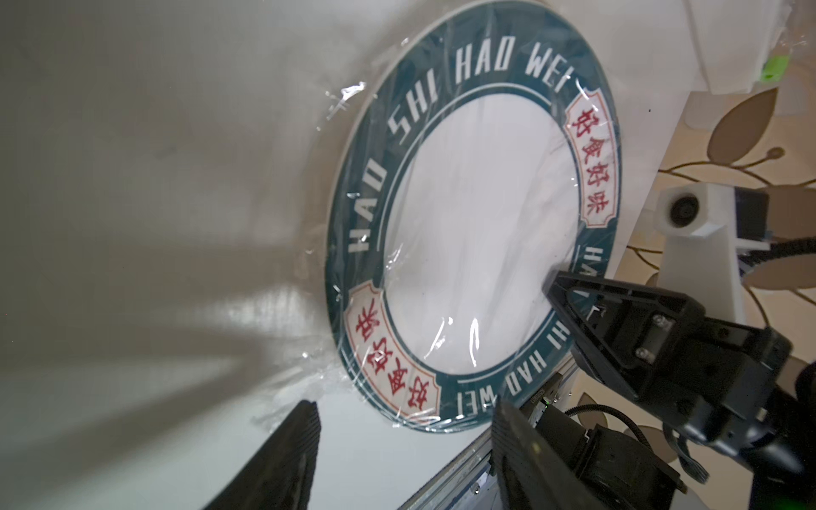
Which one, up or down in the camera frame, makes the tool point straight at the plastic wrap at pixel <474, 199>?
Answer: up
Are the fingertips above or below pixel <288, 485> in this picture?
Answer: above
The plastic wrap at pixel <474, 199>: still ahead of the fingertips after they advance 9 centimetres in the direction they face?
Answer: nope
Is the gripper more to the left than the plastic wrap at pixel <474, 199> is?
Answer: yep
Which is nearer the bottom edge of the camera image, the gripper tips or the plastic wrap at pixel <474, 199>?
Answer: the gripper tips
